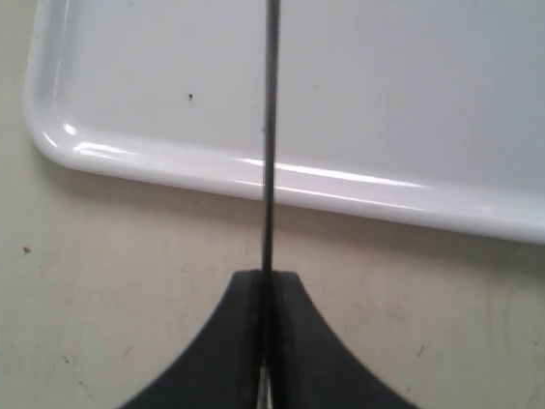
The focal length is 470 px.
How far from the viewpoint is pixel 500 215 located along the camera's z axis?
191 mm

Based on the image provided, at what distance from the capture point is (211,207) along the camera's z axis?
0.21 meters

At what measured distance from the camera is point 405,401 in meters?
0.07

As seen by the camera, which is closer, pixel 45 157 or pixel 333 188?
pixel 333 188

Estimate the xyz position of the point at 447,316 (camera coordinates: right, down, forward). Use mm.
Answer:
(71, 45, 199)

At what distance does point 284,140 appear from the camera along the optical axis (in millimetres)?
206

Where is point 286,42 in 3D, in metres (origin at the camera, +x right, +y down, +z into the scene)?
(0.006, -0.071, 0.205)

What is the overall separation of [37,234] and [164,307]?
2.79 inches

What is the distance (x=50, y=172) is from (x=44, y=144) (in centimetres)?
1.6

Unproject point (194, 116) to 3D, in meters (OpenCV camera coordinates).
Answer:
(-0.035, -0.039, 0.211)

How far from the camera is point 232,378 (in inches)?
2.87

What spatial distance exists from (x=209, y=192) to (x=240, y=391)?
149 mm

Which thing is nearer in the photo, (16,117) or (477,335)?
(477,335)

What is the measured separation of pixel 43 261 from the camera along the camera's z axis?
22.5cm

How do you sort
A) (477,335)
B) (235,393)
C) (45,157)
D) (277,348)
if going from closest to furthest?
(235,393)
(277,348)
(477,335)
(45,157)

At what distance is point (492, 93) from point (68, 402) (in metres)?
0.23

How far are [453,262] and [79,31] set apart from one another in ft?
0.64

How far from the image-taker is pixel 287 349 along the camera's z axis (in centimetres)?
8.3

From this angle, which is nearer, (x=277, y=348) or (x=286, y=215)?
(x=277, y=348)

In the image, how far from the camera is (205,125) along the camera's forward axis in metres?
0.21

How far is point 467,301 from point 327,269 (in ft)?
0.19

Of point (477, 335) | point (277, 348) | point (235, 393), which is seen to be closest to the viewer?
point (235, 393)

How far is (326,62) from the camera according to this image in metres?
0.20
